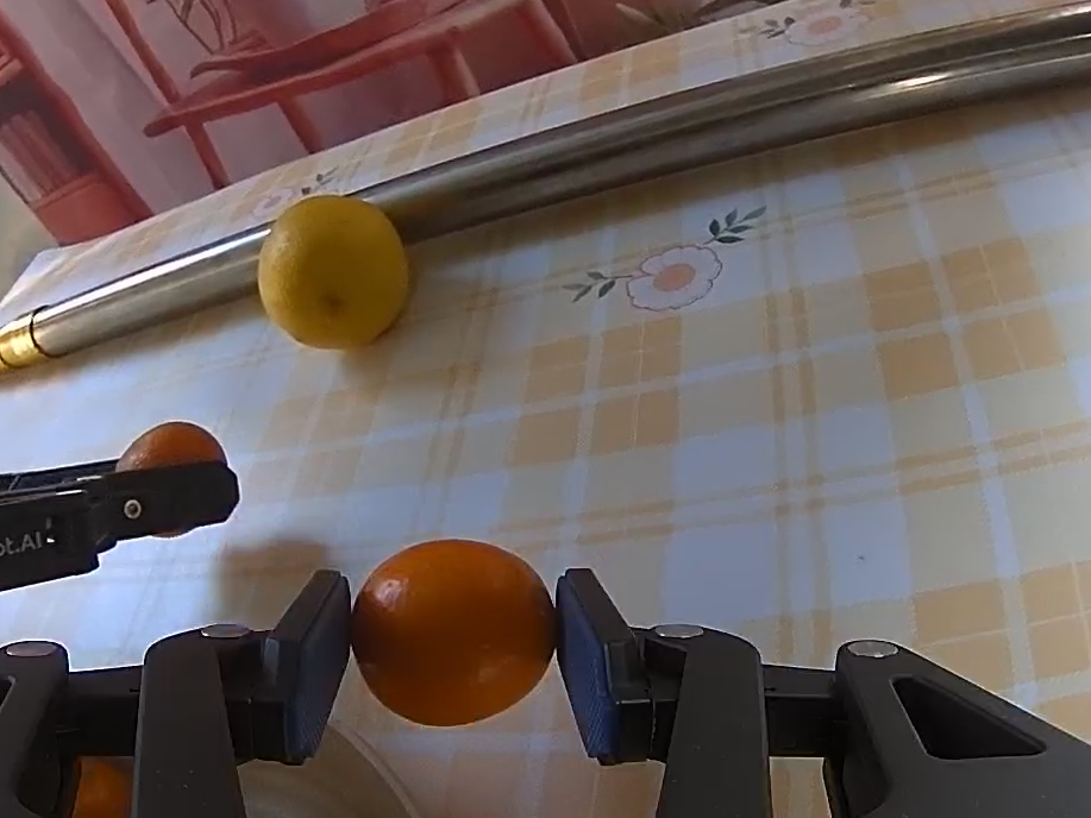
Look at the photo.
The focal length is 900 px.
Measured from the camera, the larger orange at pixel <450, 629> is 5.0 in away.
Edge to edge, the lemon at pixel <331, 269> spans 2.1 in.
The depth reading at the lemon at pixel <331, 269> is 11.8 in.
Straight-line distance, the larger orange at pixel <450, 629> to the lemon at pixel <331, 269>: 7.5 in.
